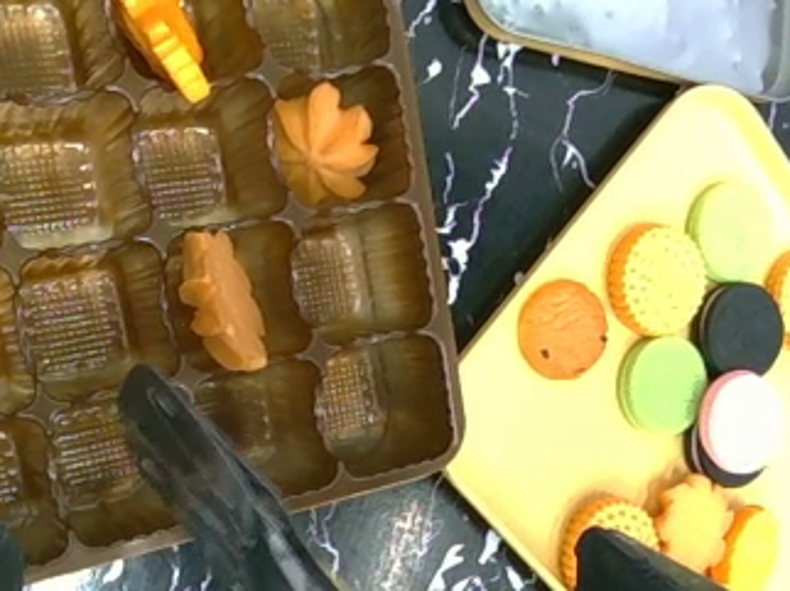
Gripper shoves the orange flower cookie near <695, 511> sideways, camera view: which way does it go, right or left?

right

If the brown tray near <3, 175> gets towed away from the middle of the image, which side goes first, left or right?

left

